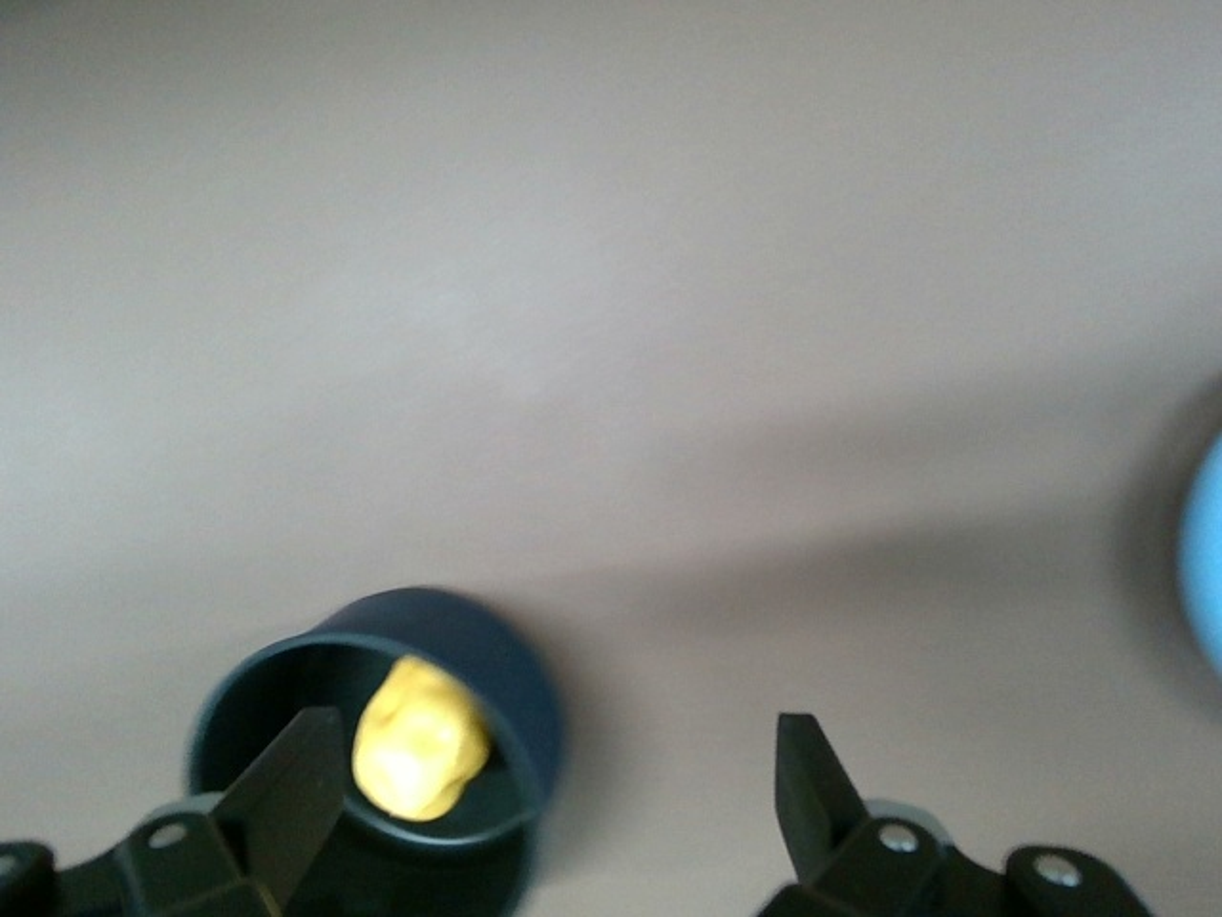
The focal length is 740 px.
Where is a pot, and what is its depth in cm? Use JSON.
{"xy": [516, 709], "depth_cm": 33.8}
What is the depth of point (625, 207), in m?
0.358
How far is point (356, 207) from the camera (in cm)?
37.9
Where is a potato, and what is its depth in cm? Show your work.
Pixel: (424, 738)
Endpoints: (366, 708), (471, 780)
Apparent span = sqrt((471 - 366)^2 + (780 - 708)^2) = 127 px
True span ≈ 6.4 cm
Distance from the camera = focal length * true span / apparent span = 740 * 6.4 / 127 = 37.3 cm
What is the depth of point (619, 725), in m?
0.398
